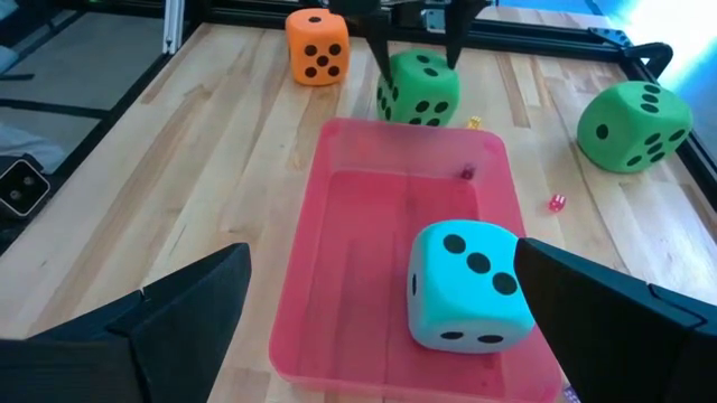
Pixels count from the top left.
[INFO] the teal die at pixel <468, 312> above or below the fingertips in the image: below
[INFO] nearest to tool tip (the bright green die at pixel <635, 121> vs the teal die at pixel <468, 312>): the teal die
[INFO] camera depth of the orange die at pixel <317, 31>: 19 in
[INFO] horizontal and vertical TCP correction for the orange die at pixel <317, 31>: 2 in left; 4 in up
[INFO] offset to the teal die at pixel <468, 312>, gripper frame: 2 in right; 4 in down; 4 in forward
